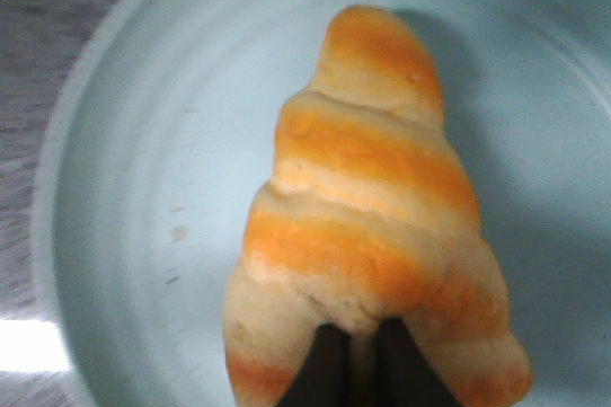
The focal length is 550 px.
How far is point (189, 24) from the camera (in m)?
0.162
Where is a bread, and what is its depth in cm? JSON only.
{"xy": [364, 227], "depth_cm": 11.0}
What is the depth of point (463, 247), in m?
0.119
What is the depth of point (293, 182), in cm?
11.6
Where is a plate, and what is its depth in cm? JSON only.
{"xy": [582, 83], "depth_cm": 17.5}
